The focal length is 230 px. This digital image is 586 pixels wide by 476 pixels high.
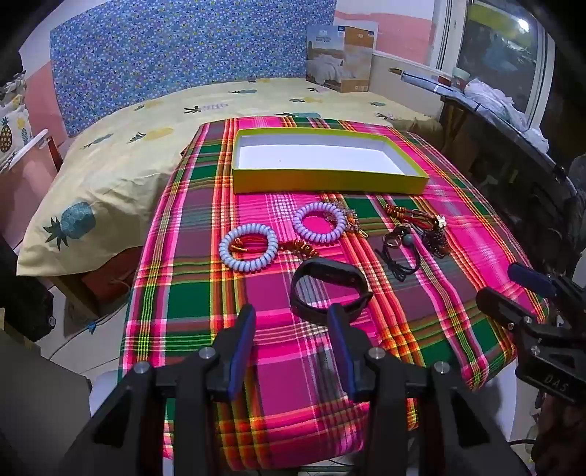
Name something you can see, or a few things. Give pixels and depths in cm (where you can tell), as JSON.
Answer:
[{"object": "plaid cloth", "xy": [278, 366], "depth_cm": 14.1}, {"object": "shallow yellow-green box", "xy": [329, 181], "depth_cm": 26.4}, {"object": "blue floral headboard", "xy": [183, 51]}, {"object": "pineapple-print sheet", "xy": [120, 161], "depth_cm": 45.0}, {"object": "black wristband", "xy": [329, 289], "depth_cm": 18.7}]

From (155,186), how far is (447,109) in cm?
150.2

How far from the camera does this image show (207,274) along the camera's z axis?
18.7 cm

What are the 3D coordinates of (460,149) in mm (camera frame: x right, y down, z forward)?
(985, -590, 917)

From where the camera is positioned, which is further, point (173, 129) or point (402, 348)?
point (173, 129)

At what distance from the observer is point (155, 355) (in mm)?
132

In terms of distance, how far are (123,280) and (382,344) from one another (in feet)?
2.63

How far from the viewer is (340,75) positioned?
112.2 centimetres

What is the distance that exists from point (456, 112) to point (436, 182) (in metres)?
0.79

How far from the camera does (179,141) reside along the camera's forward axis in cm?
52.8

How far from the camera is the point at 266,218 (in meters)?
0.24

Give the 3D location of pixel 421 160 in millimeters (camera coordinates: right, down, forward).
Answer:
(280, -195, 394)

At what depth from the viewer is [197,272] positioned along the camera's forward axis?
0.612 feet

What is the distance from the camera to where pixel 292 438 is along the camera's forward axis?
0.11 metres

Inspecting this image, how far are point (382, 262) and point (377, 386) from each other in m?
0.17

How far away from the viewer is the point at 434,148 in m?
0.46

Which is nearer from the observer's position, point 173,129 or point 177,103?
point 173,129

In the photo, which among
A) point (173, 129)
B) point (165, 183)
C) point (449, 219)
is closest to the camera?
point (449, 219)
